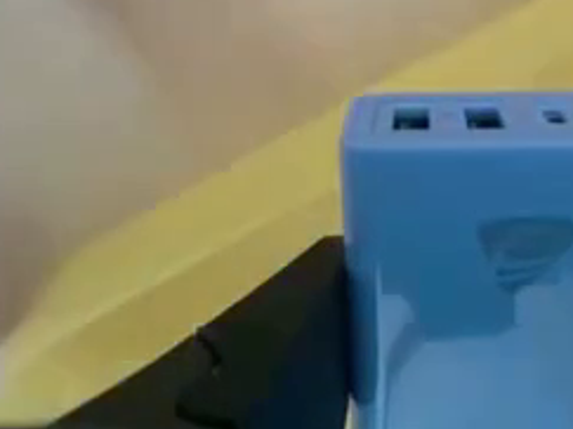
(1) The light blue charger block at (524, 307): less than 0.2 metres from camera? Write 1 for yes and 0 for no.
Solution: 1
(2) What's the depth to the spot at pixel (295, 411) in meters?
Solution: I'd say 0.078 metres.
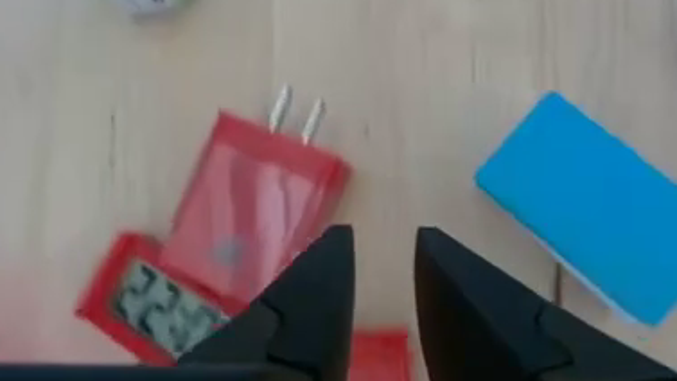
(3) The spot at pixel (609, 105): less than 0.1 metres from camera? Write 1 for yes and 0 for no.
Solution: 0
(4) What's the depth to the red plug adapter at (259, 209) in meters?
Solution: I'd say 0.187 metres.
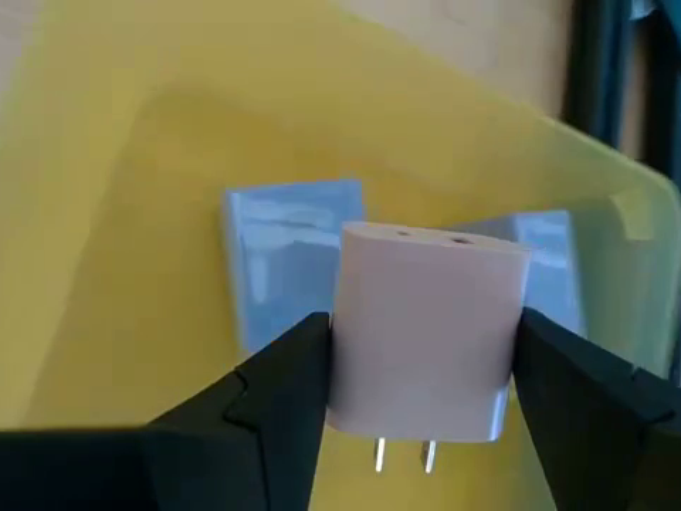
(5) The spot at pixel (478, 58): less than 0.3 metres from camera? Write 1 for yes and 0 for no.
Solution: 1
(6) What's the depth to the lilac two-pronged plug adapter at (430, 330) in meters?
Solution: I'd say 0.094 metres.
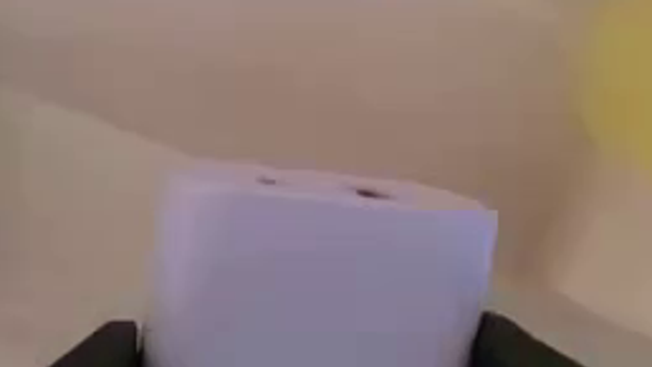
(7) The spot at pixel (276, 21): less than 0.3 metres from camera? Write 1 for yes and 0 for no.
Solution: 1
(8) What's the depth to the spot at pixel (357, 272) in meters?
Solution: I'd say 0.092 metres.
